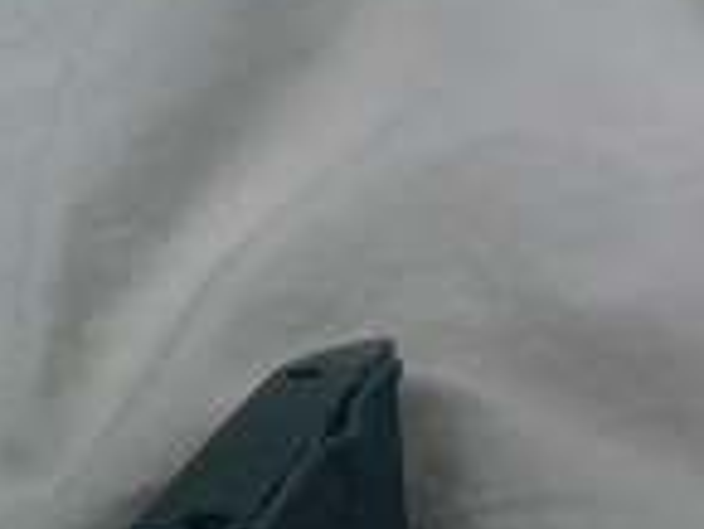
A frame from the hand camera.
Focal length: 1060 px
Looking at this photo, is the point at (x=478, y=55) or the point at (x=191, y=298) farther from where the picture was taken? Return JSON. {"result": "point at (x=478, y=55)"}
Do you think the point at (x=172, y=497) or the point at (x=551, y=177) is closer to the camera? Return JSON. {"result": "point at (x=172, y=497)"}
What depth does the camera see the point at (x=565, y=235) at in centimeters? Return JSON. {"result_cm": 10.8}
Tell me whether the point at (x=313, y=463) is closer to the camera than the point at (x=284, y=109). Return JSON. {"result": true}
